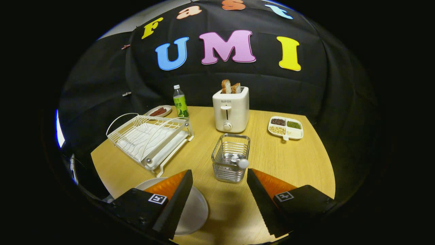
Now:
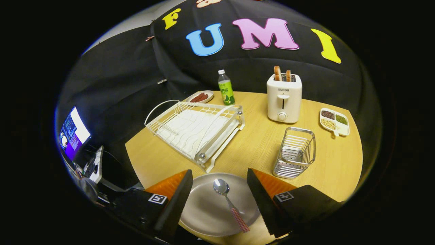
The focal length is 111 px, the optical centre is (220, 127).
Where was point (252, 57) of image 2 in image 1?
[209, 72]
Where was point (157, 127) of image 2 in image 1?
[118, 138]
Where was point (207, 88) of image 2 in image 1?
[167, 103]
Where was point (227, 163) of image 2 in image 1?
[175, 169]
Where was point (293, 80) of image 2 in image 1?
[240, 92]
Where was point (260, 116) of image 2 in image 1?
[209, 128]
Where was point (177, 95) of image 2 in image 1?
[140, 109]
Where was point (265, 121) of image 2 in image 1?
[213, 133]
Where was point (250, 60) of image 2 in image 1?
[208, 75]
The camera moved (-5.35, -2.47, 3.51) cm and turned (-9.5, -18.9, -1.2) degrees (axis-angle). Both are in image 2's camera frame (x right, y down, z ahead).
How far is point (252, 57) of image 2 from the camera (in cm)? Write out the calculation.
Same point in image 1: (209, 72)
Lens distortion: too large to triangulate
Estimated depth ≈ 51.7 cm
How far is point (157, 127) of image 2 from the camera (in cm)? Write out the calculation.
Same point in image 1: (118, 138)
Lens distortion: too large to triangulate
Estimated depth ≈ 56.1 cm
